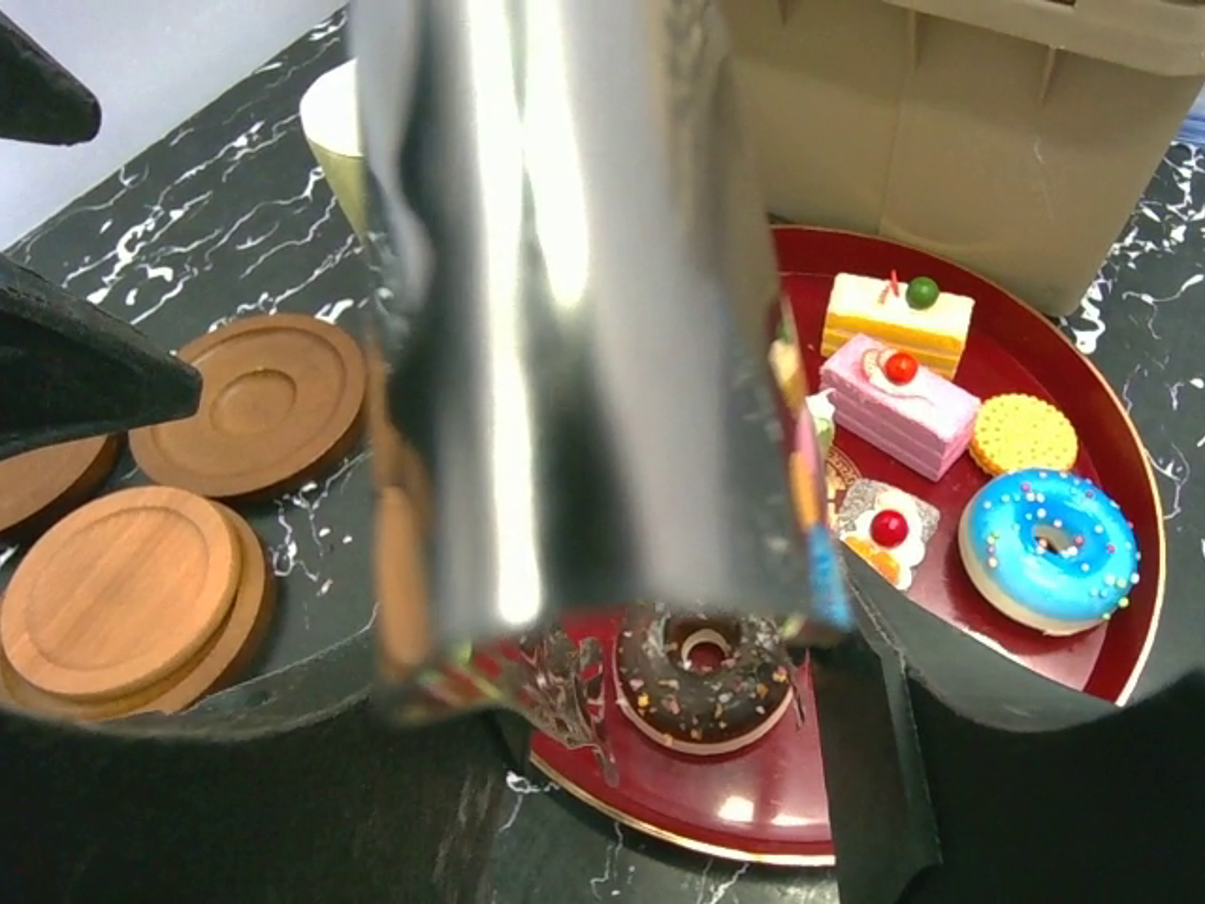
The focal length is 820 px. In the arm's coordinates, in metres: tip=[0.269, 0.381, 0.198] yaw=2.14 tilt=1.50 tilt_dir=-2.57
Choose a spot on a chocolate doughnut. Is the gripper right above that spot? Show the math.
Chocolate doughnut: pixel (701, 707)
Going straight down, the gripper lands at: (715, 798)
Error right in the picture ≈ -0.003 m
Error up in the picture ≈ 0.023 m
Picture right, in the arm's axes = (cos(yaw), sin(yaw)) = (cos(2.14), sin(2.14)) = (-0.539, 0.842)
Picture up, in the arm's axes = (-sin(yaw), cos(yaw)) = (-0.842, -0.539)
Move = error right × picture right + error up × picture up = -0.003 × (-0.539, 0.842) + 0.023 × (-0.842, -0.539) = (-0.018, -0.015) m
Goal = tip + move = (0.269, 0.381) + (-0.018, -0.015) = (0.251, 0.366) m
Distance to move = √((-0.018)² + (-0.015)²) = 0.023 m
Lined up (within 0.02 m)? 0.023 ≥ 0.02, so no
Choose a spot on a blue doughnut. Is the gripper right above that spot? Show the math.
Blue doughnut: pixel (1066, 584)
Going straight down, the gripper lands at: (715, 798)
Error right in the picture ≈ 0.133 m
Error up in the picture ≈ 0.065 m
Picture right, in the arm's axes = (cos(yaw), sin(yaw)) = (cos(2.14), sin(2.14)) = (-0.539, 0.842)
Picture up, in the arm's axes = (-sin(yaw), cos(yaw)) = (-0.842, -0.539)
Move = error right × picture right + error up × picture up = 0.133 × (-0.539, 0.842) + 0.065 × (-0.842, -0.539) = (-0.126, 0.077) m
Goal = tip + move = (0.269, 0.381) + (-0.126, 0.077) = (0.143, 0.458) m
Distance to move = √((-0.126)² + 0.077²) = 0.148 m
Lined up (within 0.02 m)? 0.148 ≥ 0.02, so no
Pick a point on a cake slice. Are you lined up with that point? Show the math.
Cake slice: pixel (906, 409)
Going straight down, the gripper lands at: (715, 798)
Error right in the picture ≈ 0.084 m
Error up in the picture ≈ 0.144 m
Picture right, in the arm's axes = (cos(yaw), sin(yaw)) = (cos(2.14), sin(2.14)) = (-0.539, 0.842)
Picture up, in the arm's axes = (-sin(yaw), cos(yaw)) = (-0.842, -0.539)
Move = error right × picture right + error up × picture up = 0.084 × (-0.539, 0.842) + 0.144 × (-0.842, -0.539) = (-0.167, -0.007) m
Goal = tip + move = (0.269, 0.381) + (-0.167, -0.007) = (0.102, 0.374) m
Distance to move = √((-0.167)² + (-0.007)²) = 0.167 m
Lined up (within 0.02 m)? 0.167 ≥ 0.02, so no
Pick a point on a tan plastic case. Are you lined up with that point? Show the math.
Tan plastic case: pixel (966, 121)
Going straight down, the gripper lands at: (715, 798)
Error right in the picture ≈ 0.115 m
Error up in the picture ≈ 0.245 m
Picture right, in the arm's axes = (cos(yaw), sin(yaw)) = (cos(2.14), sin(2.14)) = (-0.539, 0.842)
Picture up, in the arm's axes = (-sin(yaw), cos(yaw)) = (-0.842, -0.539)
Move = error right × picture right + error up × picture up = 0.115 × (-0.539, 0.842) + 0.245 × (-0.842, -0.539) = (-0.268, -0.035) m
Goal = tip + move = (0.269, 0.381) + (-0.268, -0.035) = (0.001, 0.346) m
Distance to move = √((-0.268)² + (-0.035)²) = 0.270 m
Lined up (within 0.02 m)? 0.270 ≥ 0.02, so no
